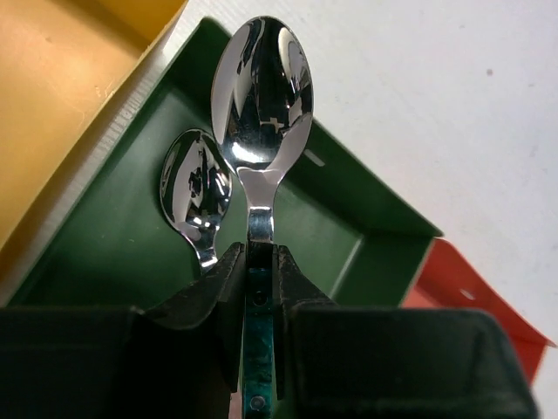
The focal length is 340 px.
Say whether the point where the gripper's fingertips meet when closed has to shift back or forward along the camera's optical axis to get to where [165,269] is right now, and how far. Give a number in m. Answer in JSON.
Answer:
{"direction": "forward", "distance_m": 0.052}

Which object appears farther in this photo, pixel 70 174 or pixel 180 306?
pixel 70 174

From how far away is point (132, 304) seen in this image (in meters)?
0.194

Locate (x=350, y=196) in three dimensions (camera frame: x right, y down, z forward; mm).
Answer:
(50, -10, 220)

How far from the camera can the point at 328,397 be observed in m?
0.029

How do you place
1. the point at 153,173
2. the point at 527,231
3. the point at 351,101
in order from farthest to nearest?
1. the point at 527,231
2. the point at 351,101
3. the point at 153,173

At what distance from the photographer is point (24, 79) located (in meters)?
0.164

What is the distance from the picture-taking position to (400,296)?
21.6 cm

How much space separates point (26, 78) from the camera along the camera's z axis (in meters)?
0.165

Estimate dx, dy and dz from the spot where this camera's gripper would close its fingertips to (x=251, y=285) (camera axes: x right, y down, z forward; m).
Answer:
(-0.002, 0.009, -0.025)

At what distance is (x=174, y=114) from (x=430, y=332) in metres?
0.192

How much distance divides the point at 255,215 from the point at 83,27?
0.136 meters

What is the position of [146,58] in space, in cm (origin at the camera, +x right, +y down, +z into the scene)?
(-5.3, -6.4, 14.1)

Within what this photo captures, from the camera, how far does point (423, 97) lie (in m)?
0.290

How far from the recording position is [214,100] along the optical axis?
13.4 centimetres

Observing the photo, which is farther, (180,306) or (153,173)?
(153,173)

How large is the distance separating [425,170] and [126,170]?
240 millimetres

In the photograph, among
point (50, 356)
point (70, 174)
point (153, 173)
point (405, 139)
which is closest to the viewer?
point (50, 356)

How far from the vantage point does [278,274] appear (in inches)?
4.10

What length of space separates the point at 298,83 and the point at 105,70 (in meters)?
0.113

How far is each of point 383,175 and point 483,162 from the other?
13.3cm

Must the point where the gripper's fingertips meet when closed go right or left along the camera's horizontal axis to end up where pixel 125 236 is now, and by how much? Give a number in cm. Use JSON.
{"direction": "left", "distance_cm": 7.7}

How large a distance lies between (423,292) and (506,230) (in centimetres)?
13.7

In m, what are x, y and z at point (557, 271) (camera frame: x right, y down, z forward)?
(0.348, 0.072, 0.414)

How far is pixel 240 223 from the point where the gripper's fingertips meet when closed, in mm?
74

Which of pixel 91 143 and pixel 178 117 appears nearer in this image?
pixel 91 143

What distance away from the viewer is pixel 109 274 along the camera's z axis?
0.617ft
